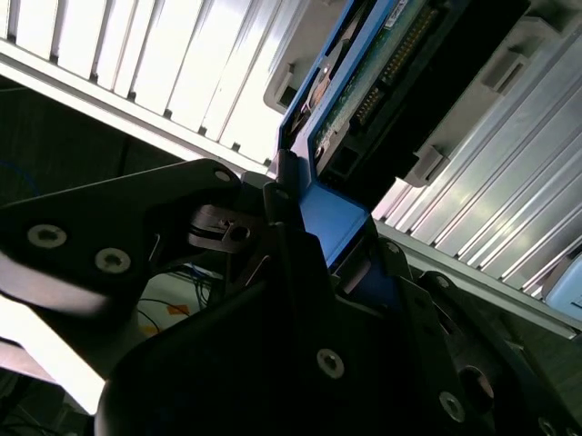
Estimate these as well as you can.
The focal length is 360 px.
Checking: how far is the surface at x=471, y=200 from my camera right now?
Options: 0.428m | 0.223m
0.428m
Range to the surface at x=316, y=309?
Options: 0.035m | 0.075m
0.075m
How far does the surface at x=74, y=94 lie from the point of view of this shot?
Options: 0.373m | 0.220m | 0.130m
0.373m
I'd like the distance from the camera to the surface at x=145, y=35.
Options: 0.344m | 0.733m | 1.561m | 0.162m
0.344m
Which is closer: the surface at x=25, y=324, the surface at x=408, y=191?
Options: the surface at x=25, y=324 | the surface at x=408, y=191
the surface at x=25, y=324
The surface at x=112, y=64 — depth?
Options: 0.248m | 0.358m
0.358m
Calculate the distance from the surface at x=316, y=309 to the surface at x=74, y=94.
Options: 0.569m | 0.406m
0.406m
